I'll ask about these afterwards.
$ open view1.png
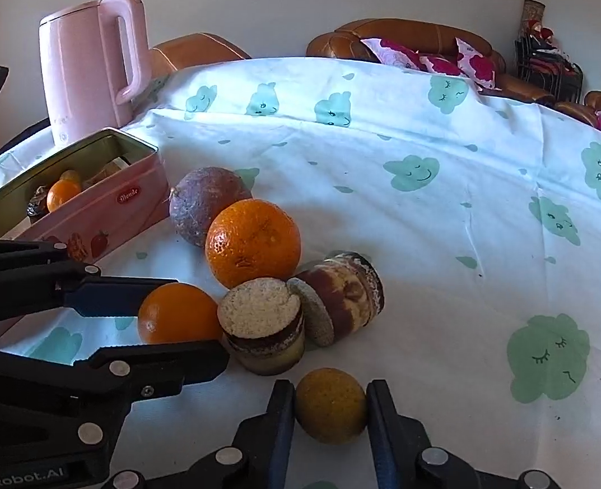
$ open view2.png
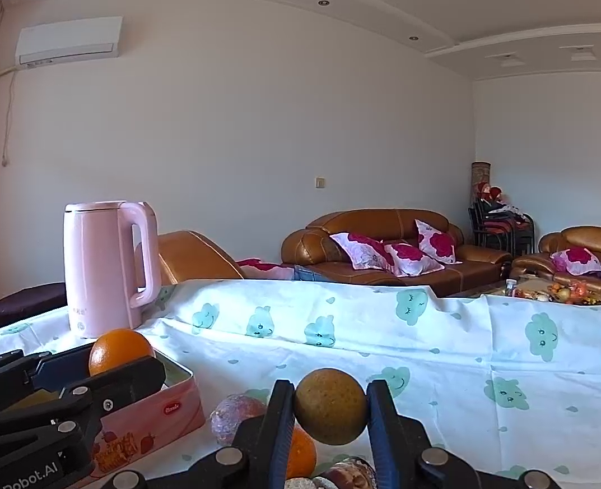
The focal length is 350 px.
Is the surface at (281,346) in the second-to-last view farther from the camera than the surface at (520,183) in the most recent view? No
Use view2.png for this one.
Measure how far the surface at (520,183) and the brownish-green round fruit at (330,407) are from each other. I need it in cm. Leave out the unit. 458.2
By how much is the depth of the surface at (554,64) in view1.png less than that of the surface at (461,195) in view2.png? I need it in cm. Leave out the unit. 158.0
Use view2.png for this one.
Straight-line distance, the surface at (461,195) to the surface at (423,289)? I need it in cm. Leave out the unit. 412.0
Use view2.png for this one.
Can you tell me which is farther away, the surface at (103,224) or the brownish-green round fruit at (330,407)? surface at (103,224)
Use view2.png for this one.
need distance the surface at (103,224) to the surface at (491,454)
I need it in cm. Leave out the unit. 57.5
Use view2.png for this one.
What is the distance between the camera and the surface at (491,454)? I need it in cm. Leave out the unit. 19.6
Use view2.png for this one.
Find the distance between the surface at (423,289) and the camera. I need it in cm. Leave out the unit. 45.6
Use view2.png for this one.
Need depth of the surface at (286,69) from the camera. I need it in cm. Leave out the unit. 274.5
